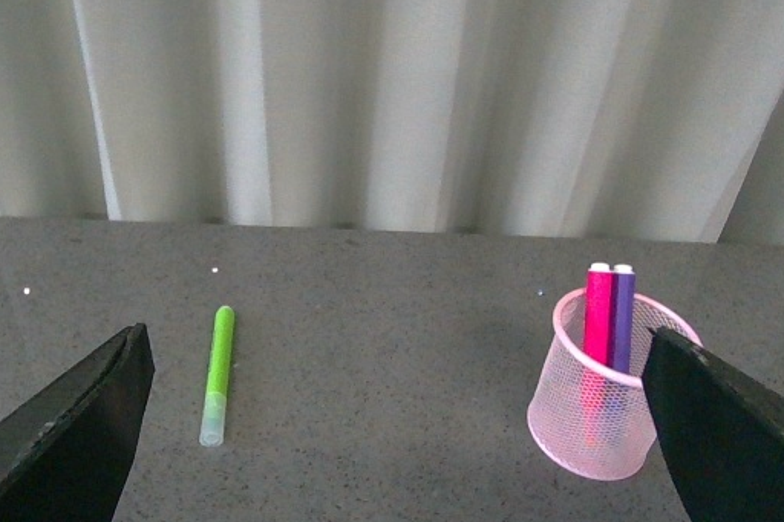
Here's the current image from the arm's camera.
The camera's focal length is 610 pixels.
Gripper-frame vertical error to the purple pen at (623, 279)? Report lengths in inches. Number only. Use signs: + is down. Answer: 6.1
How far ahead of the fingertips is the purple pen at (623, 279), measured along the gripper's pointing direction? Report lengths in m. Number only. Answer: 0.238
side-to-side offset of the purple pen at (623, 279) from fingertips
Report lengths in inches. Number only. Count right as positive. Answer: 6.8
